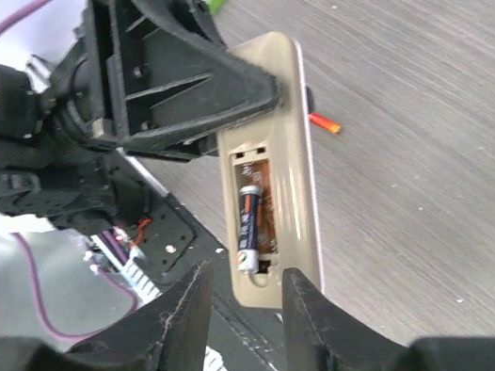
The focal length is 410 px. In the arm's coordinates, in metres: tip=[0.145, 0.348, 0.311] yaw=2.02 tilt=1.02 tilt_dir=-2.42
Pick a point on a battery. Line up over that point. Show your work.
Battery: at (252, 190)
Going straight down, the gripper lands at: (368, 265)
Offset right in the image ≈ -0.017 m
Offset up in the image ≈ 0.038 m
Image right, in the arm's axes = (cos(yaw), sin(yaw)) = (cos(2.02), sin(2.02)) = (-0.434, 0.901)
Image up, in the arm's axes = (-sin(yaw), cos(yaw)) = (-0.901, -0.434)
Move = offset right × image right + offset up × image up = -0.017 × (-0.434, 0.901) + 0.038 × (-0.901, -0.434) = (-0.027, -0.032) m
Target = tip + move = (0.145, 0.348) + (-0.027, -0.032) = (0.118, 0.316) m
Length of the move = √((-0.027)² + (-0.032)²) = 0.042 m
Lined up already (within 0.02 m)? 0.042 ≥ 0.02, so no
